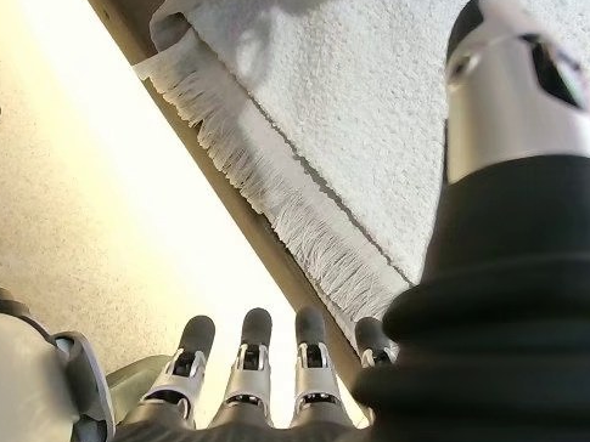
Depth-wise, of the spot at x=291, y=147 and the spot at x=172, y=169, the nearer is the spot at x=291, y=147.
The distance from the camera to the fringe at x=297, y=239 is 31.9 cm.
The range from the camera to the spot at x=281, y=168 is 31.5 cm.
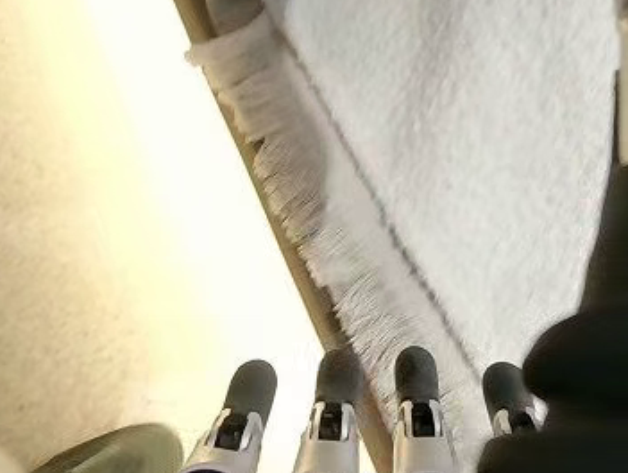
Depth-wise, of the fringed hem at x=317, y=248 and the spot at x=525, y=248, the nearer is the spot at x=525, y=248.
The distance from the camera to the spot at x=101, y=332 is 48.4 cm.
The range from the camera to the spot at x=117, y=420 is 47.0 cm.
